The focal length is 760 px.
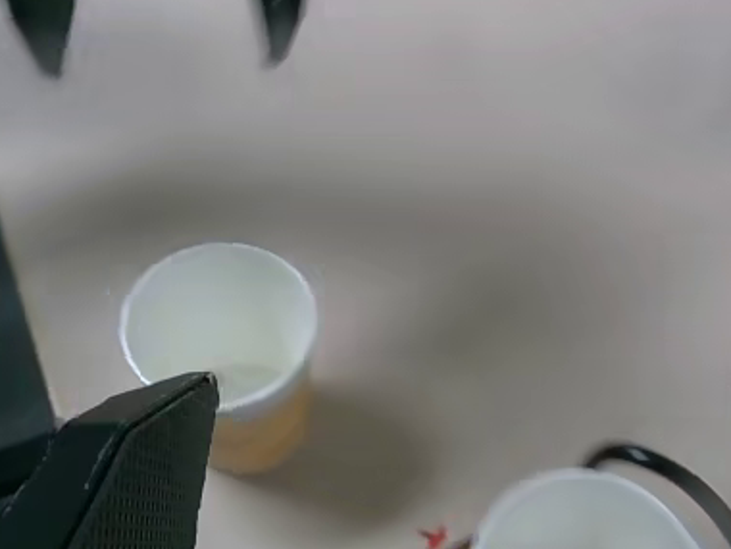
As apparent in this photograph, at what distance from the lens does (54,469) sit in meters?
0.07

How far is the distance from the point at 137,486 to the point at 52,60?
19.8 cm

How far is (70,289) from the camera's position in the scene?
1.297 feet

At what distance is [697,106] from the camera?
1.651ft

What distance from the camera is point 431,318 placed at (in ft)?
1.28

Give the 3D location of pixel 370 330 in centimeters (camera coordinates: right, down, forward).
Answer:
(0.3, 2.9, 38.4)

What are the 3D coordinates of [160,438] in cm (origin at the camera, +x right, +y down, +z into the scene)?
(-2.2, 1.8, 8.2)

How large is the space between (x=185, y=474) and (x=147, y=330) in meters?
0.21

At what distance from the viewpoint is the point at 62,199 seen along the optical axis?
0.43 metres

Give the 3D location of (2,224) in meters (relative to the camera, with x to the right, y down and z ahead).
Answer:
(-0.197, -0.027, 0.425)

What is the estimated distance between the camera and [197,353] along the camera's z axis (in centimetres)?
33.4

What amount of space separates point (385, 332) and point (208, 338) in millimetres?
93

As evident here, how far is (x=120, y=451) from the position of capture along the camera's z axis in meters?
0.07

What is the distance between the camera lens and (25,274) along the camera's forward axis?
0.40 meters

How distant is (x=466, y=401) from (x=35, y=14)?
24.0cm

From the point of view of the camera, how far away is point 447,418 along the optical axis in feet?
1.17
